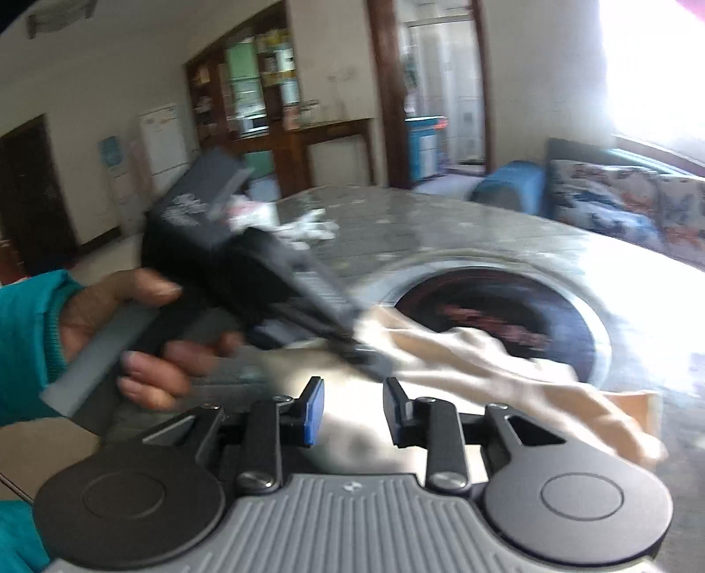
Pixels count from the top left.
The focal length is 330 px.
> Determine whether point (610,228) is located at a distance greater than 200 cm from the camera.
No
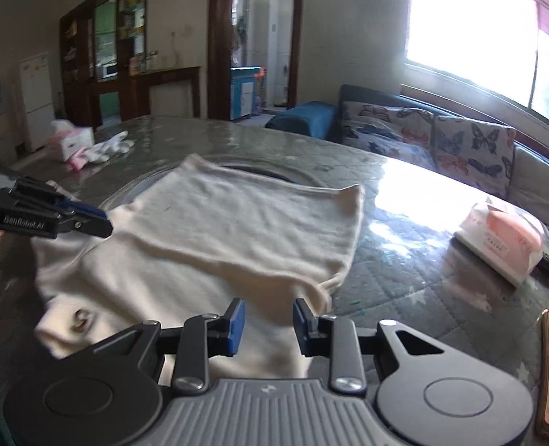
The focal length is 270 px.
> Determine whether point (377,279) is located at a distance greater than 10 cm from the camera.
Yes
